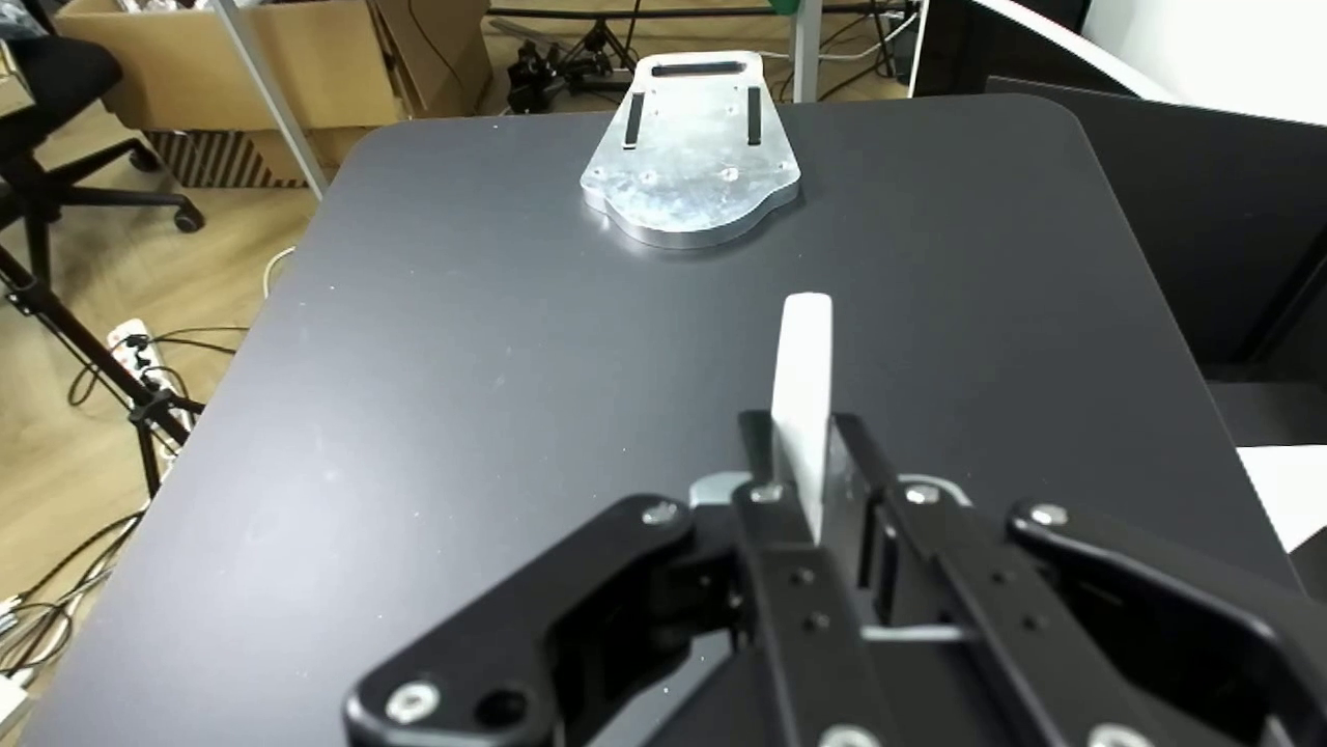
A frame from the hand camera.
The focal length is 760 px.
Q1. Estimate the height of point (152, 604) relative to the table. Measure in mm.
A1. 0 millimetres.

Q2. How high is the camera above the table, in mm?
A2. 421 millimetres.

